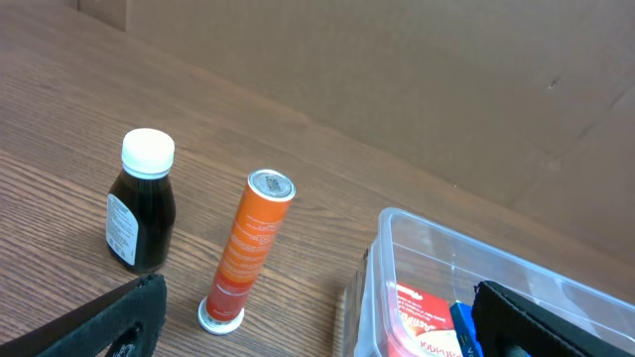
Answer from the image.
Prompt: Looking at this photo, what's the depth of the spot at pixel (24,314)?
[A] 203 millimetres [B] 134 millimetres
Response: A

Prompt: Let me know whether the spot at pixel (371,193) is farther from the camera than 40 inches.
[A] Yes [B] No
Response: B

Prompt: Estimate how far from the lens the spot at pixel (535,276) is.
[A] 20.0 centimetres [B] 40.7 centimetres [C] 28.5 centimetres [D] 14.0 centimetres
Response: C

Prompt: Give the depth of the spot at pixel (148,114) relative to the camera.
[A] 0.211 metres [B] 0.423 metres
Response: B

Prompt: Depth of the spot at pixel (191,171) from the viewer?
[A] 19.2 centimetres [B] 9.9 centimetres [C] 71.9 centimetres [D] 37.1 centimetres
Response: D

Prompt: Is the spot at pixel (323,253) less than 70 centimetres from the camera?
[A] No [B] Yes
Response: B

